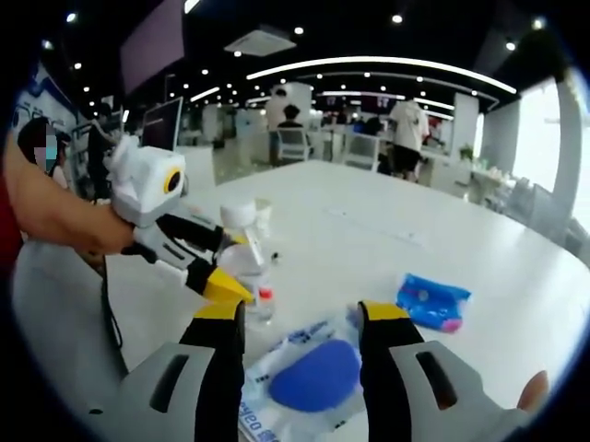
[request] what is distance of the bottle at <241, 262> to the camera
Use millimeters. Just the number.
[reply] 173
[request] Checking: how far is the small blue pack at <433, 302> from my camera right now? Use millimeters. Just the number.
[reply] 236
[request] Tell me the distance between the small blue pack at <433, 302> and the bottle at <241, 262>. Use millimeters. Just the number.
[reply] 290
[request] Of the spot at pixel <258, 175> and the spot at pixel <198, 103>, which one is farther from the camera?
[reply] spot at pixel <198, 103>
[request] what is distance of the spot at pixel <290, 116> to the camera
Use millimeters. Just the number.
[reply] 2666
